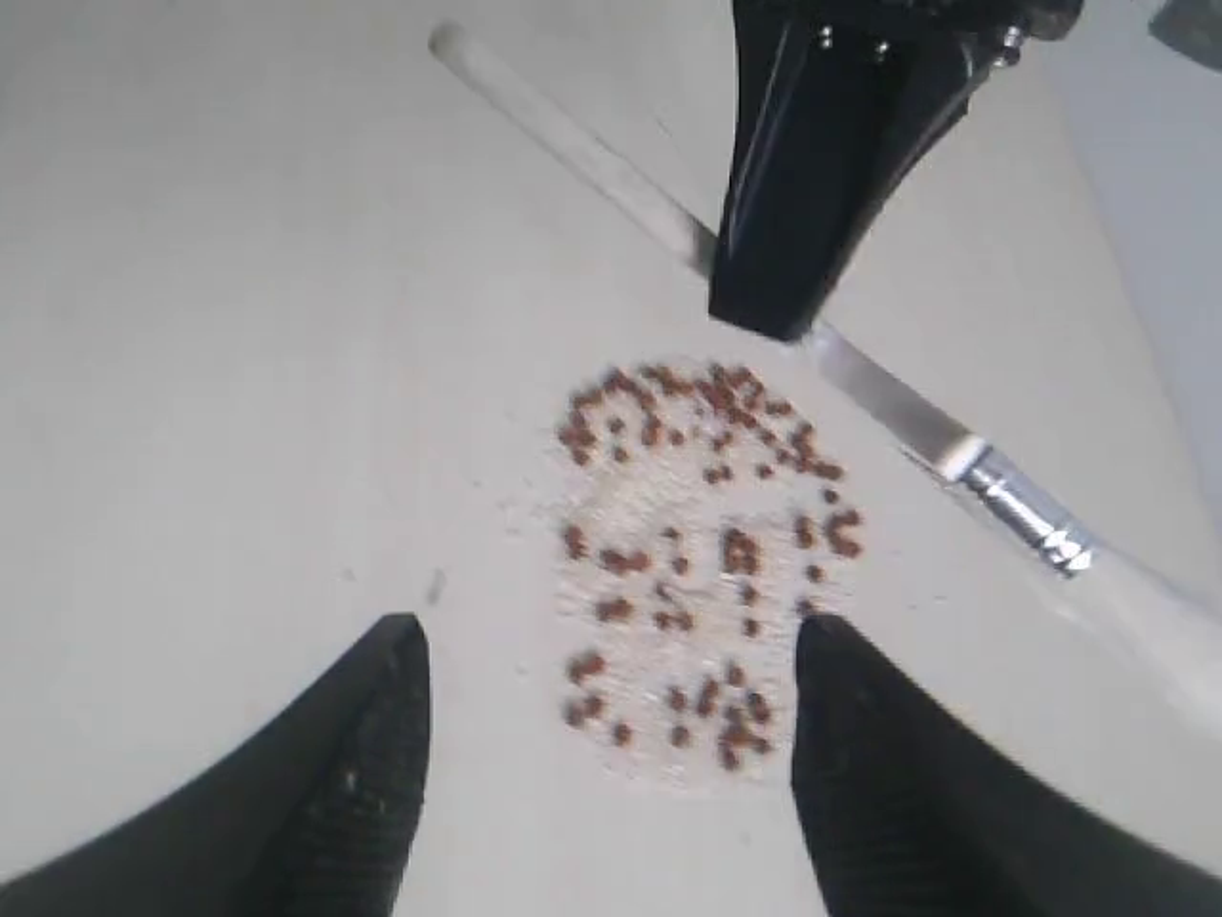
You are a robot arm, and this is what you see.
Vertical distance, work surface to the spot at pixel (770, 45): 0.234 m
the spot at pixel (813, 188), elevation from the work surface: 0.222 m
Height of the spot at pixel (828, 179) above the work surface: 0.225 m
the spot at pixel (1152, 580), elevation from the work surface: 0.000 m
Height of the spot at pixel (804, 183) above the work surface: 0.222 m
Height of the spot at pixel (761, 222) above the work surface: 0.211 m
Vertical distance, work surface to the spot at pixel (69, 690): 0.000 m
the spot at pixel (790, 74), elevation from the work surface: 0.233 m
